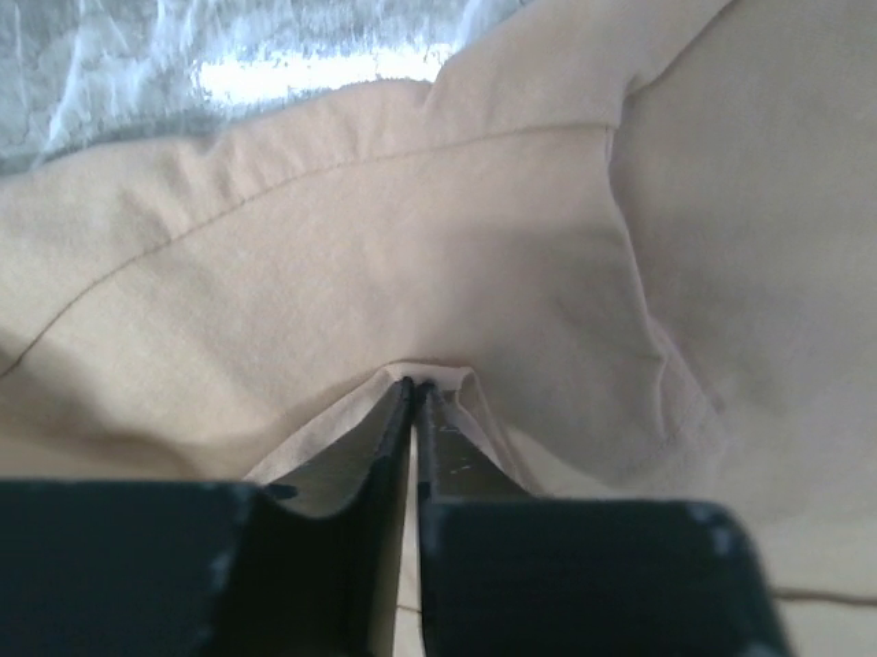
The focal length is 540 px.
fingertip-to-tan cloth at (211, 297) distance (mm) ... 60
